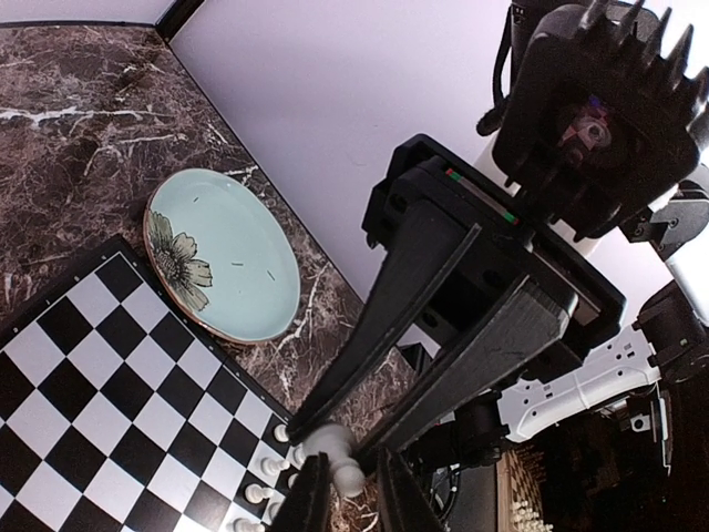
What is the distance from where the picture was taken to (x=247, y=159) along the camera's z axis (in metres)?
0.513

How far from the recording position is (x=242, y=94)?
0.560 m

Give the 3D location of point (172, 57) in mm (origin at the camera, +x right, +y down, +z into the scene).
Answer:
(-260, -316, 472)

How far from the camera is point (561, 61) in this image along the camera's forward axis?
5.1 cm

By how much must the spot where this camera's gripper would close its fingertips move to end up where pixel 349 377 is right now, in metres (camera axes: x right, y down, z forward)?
(-0.001, -0.024, 0.008)

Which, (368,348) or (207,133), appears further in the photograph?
(207,133)

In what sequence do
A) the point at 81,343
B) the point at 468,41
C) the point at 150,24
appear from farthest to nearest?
1. the point at 150,24
2. the point at 468,41
3. the point at 81,343

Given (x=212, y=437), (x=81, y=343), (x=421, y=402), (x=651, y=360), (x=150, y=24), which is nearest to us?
(x=421, y=402)

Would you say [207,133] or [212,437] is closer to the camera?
[212,437]

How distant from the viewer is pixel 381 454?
3.43 inches

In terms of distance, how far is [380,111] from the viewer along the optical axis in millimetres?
524

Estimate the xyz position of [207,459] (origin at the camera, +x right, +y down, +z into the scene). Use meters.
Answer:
(-0.103, 0.143, 0.247)

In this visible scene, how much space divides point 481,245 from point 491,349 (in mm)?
32

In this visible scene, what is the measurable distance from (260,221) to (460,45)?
36.3cm

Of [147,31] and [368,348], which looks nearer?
[368,348]

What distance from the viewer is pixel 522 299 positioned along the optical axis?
3.98 inches

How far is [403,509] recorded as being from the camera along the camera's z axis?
2.53 inches

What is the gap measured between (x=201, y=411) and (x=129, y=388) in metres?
0.061

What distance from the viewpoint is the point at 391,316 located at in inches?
4.12

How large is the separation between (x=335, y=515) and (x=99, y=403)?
25.4 cm

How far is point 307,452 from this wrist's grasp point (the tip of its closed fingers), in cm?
1.4

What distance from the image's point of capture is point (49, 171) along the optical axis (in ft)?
0.829

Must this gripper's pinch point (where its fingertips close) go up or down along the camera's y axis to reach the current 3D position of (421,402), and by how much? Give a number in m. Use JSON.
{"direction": "up", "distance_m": 0.018}

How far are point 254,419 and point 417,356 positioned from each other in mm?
398

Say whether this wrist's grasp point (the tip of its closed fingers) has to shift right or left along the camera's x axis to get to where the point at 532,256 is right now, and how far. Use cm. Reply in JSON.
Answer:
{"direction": "right", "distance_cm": 5.6}

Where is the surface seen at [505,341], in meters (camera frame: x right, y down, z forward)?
(0.045, 0.021, 0.099)

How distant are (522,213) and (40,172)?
348 millimetres
